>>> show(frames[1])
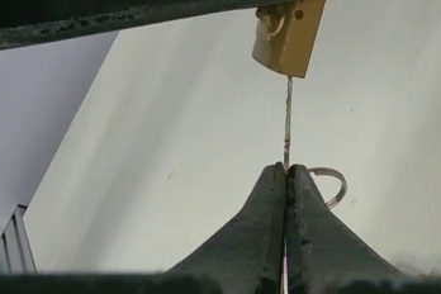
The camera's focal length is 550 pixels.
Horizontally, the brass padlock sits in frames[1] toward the right.
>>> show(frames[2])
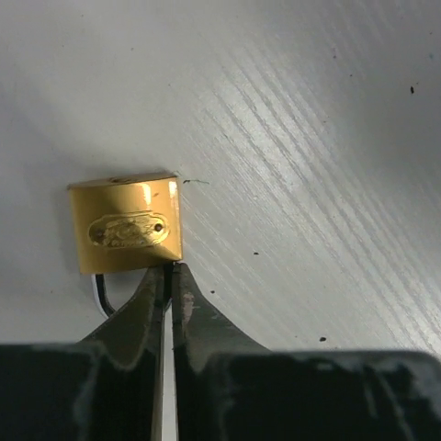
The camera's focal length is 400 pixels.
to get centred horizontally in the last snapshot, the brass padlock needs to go right.
